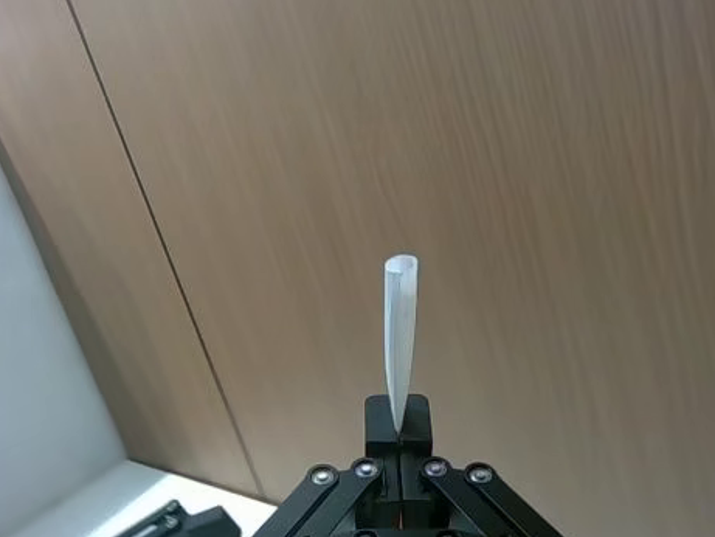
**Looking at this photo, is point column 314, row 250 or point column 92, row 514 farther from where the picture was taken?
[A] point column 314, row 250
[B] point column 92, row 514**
B

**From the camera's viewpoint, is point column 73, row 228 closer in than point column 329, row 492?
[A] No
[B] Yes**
A

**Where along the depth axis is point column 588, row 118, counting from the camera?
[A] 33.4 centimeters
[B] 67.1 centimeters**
A

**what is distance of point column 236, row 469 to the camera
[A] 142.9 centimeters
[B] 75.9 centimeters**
B

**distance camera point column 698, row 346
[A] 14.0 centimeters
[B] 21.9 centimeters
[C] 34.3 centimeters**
C

